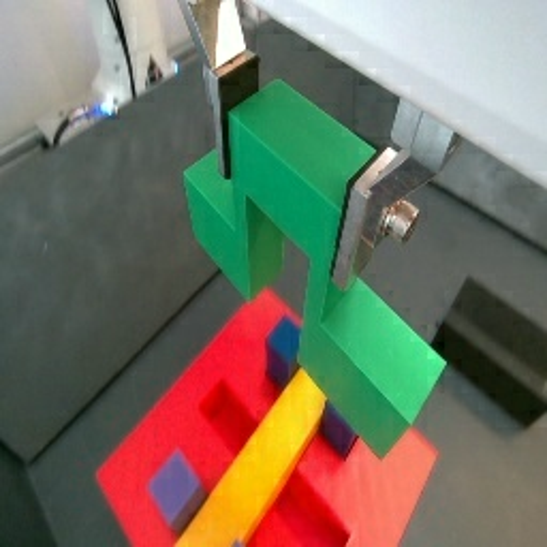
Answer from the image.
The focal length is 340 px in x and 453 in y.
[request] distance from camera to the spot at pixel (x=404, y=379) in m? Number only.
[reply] 0.159
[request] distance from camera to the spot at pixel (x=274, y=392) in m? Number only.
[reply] 0.346
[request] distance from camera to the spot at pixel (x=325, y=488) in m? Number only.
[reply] 0.301
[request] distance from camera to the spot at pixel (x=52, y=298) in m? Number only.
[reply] 0.376
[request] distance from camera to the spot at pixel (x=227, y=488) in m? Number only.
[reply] 0.276
